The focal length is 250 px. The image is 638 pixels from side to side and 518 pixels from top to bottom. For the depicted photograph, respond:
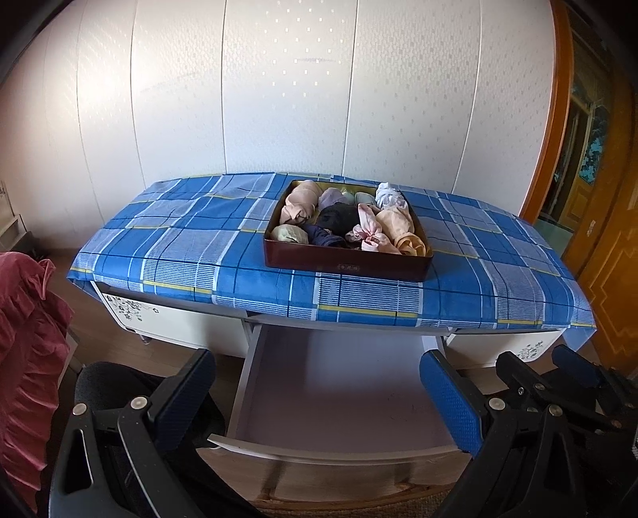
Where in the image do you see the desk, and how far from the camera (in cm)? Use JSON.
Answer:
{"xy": [191, 247], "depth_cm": 43.9}

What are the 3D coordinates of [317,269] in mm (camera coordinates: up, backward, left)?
(15, -403, 1)

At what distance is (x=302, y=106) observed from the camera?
616 millimetres

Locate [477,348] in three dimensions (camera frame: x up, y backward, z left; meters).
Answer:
(-0.190, -0.553, -0.435)

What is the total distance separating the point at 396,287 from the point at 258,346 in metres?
0.33

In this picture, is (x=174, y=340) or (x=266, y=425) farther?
(x=174, y=340)

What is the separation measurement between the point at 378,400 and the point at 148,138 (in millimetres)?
1139

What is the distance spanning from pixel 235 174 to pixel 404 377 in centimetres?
78.0

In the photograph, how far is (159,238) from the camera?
1.512 ft

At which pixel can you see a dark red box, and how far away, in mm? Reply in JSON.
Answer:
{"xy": [347, 266], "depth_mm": 392}

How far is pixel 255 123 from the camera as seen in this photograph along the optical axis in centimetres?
65.6

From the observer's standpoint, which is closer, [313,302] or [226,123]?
[313,302]

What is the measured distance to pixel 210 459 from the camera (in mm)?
493

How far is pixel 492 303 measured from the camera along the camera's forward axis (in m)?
0.40

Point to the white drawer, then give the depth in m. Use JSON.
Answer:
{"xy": [339, 395], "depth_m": 0.513}

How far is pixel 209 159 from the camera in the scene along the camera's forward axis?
735 mm

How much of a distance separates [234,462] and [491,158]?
4.127 ft

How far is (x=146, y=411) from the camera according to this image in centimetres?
6.1

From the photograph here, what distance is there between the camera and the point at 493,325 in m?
0.39

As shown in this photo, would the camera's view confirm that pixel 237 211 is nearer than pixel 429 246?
No
